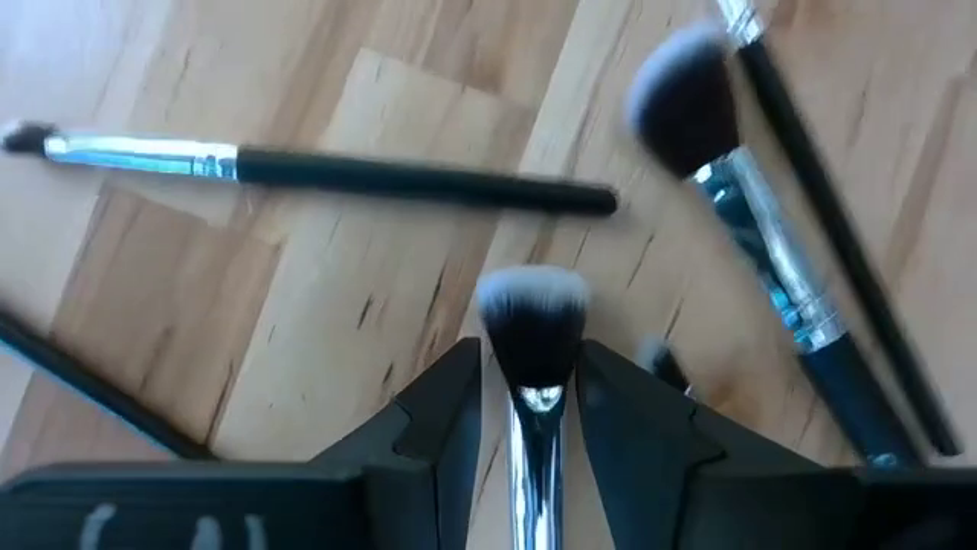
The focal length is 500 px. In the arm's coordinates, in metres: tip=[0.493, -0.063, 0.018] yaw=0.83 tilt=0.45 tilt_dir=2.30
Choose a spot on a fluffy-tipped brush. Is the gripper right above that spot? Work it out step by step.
Fluffy-tipped brush: pixel (533, 330)
Going straight down, the gripper lands at: (537, 367)
Offset right in the picture ≈ -0.002 m
Offset up in the picture ≈ 0.009 m
Picture right, in the arm's axes = (cos(yaw), sin(yaw)) = (cos(0.83), sin(0.83)) = (0.675, 0.738)
Picture up, in the arm's axes = (-sin(yaw), cos(yaw)) = (-0.738, 0.675)
Move = offset right · picture right + offset up · picture up = -0.002 · (0.675, 0.738) + 0.009 · (-0.738, 0.675) = (-0.008, 0.005) m
New position = tip + move = (0.493, -0.063) + (-0.008, 0.005) = (0.485, -0.058) m
Distance to move = √((-0.008)² + 0.005²) = 0.009 m
Lined up (within 0.02 m)? 0.009 < 0.02, so yes
